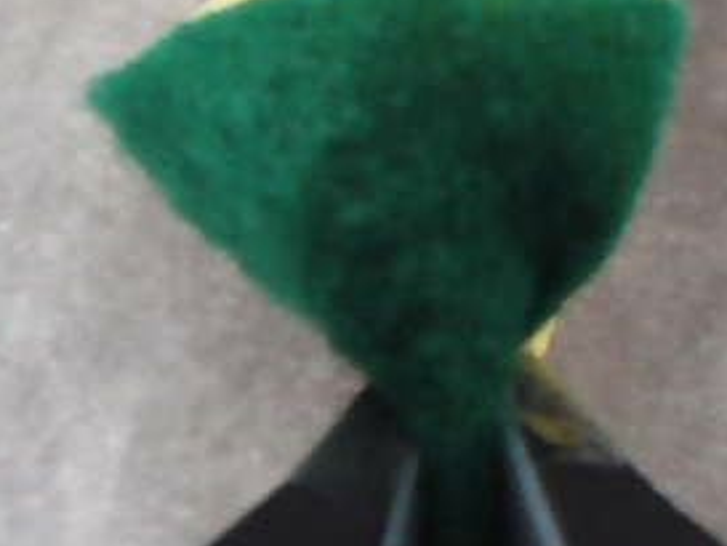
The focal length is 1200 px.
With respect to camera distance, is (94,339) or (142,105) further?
(94,339)

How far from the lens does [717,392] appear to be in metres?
0.148

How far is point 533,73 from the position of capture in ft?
0.381

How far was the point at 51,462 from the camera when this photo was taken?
0.161m

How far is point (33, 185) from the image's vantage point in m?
0.157

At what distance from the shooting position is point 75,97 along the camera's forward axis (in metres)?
0.155

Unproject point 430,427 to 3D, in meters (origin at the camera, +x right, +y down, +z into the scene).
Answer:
(0.006, 0.014, 0.110)

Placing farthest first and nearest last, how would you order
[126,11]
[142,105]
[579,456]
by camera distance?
[126,11] → [142,105] → [579,456]

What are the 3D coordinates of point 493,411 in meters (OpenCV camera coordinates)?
(0.012, 0.013, 0.113)

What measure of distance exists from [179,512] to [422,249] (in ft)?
0.206

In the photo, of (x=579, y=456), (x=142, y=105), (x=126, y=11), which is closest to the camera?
(x=579, y=456)

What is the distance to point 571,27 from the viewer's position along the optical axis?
118mm

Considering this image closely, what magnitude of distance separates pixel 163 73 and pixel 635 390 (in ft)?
0.227

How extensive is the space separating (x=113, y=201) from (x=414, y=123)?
55 millimetres

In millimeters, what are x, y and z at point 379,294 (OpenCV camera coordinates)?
(2, 2, 114)

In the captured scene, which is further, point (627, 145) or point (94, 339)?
point (94, 339)

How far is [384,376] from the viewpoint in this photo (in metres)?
0.114

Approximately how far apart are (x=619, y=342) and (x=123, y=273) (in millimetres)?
63

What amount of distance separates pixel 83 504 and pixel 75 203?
0.126ft

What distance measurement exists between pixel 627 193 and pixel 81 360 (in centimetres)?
7.5

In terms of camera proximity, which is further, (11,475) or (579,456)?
(11,475)

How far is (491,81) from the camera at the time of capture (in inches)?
4.53

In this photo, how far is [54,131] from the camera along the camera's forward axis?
156mm
